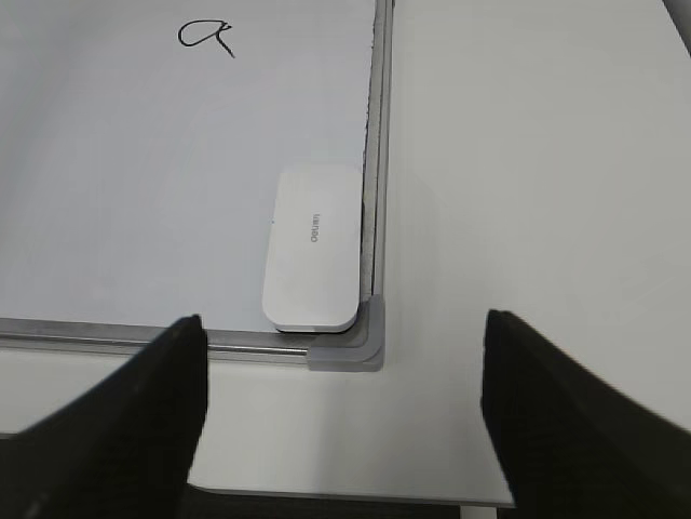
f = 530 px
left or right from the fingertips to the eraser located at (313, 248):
left
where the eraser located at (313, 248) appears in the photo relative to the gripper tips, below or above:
above
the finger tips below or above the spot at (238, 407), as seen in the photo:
above
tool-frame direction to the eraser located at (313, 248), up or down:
down
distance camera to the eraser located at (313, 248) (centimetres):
36.4
